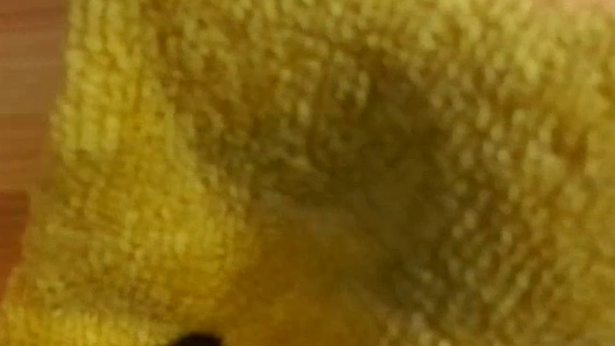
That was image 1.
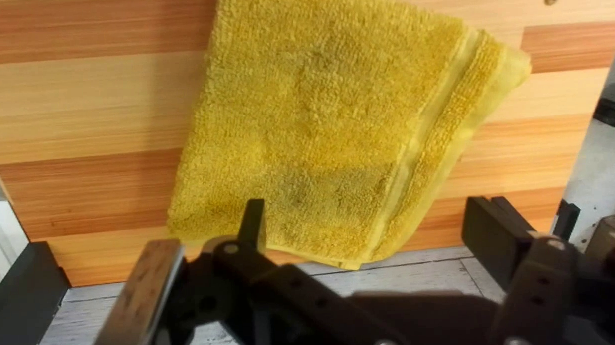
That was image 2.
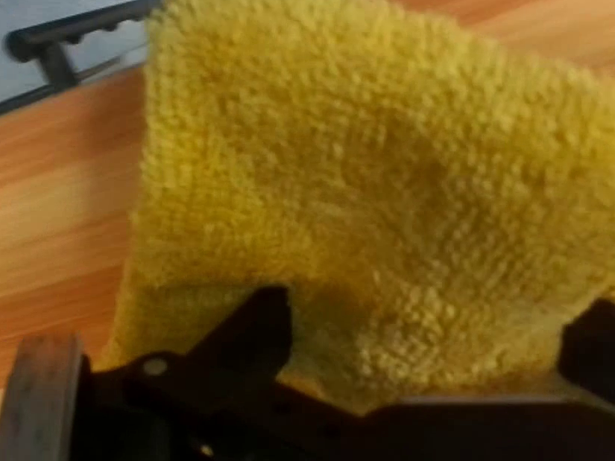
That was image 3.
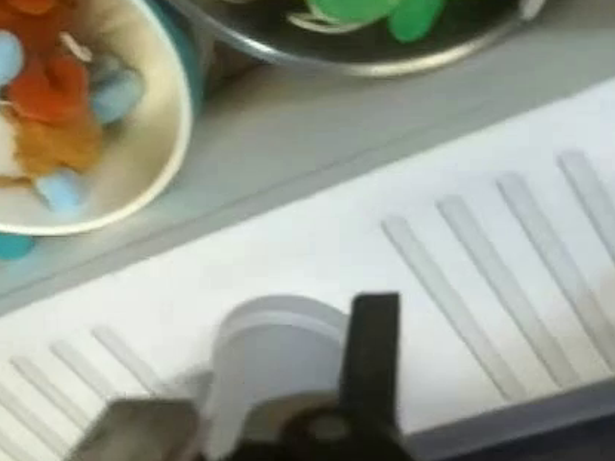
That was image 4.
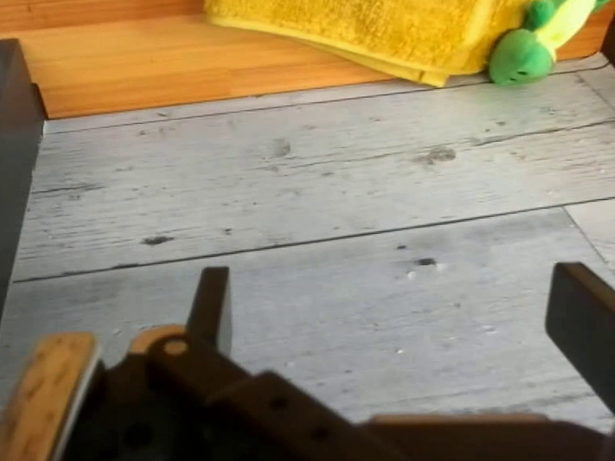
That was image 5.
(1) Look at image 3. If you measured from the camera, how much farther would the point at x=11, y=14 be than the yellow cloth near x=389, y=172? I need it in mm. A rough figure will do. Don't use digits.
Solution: six hundred thirty-three millimetres
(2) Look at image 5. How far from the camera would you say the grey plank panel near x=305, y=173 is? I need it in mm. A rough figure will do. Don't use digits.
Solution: two hundred seventy-eight millimetres
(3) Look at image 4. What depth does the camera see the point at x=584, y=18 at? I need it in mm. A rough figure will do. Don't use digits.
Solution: two hundred ninety-four millimetres
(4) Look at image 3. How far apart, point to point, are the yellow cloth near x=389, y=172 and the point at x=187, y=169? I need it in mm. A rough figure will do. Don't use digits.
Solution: forty-three millimetres
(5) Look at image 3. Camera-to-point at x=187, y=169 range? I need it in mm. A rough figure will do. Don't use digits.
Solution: one hundred nineteen millimetres
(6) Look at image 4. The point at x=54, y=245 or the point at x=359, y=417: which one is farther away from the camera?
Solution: the point at x=54, y=245
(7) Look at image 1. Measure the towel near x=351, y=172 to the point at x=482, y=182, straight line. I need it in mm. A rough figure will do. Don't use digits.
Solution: twenty-one millimetres
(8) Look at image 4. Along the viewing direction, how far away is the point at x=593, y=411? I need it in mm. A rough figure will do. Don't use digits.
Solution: three hundred thirty-six millimetres
